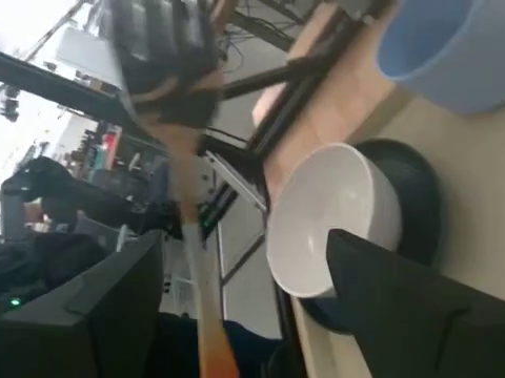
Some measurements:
Input: What lateral offset do the fingertips have to make up to be aligned with the blue mug seen at (462, 51)? In inches, please.
Output: 6.0 to the right
Input: Along the gripper frame's vertical axis, how far is the blue mug seen at (462, 51) from where the gripper points? In inches, please.
Output: 2.4 up
Input: Approach-axis distance from fingertips to the blue mug seen at (462, 51), please. In inches, please. Digits only.
Output: 5.9
